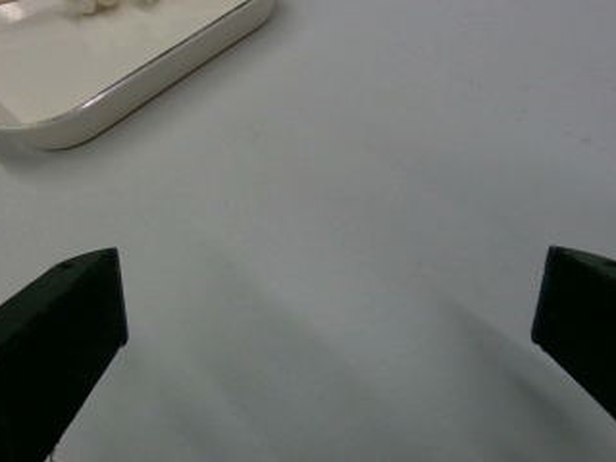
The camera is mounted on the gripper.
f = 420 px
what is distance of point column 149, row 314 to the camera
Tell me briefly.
The depth is 12 centimeters.
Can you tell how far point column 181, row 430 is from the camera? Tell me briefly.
10 centimeters.
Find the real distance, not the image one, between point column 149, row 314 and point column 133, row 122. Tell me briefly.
Approximately 9 centimeters.
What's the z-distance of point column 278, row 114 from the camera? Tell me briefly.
It's about 16 centimeters away.
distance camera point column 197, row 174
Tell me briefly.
Approximately 15 centimeters.
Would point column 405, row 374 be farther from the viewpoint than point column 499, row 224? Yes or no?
no
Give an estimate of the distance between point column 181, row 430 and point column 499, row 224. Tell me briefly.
Estimated: 11 centimeters.
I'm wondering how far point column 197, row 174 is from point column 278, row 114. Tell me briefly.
Roughly 4 centimeters in a straight line.
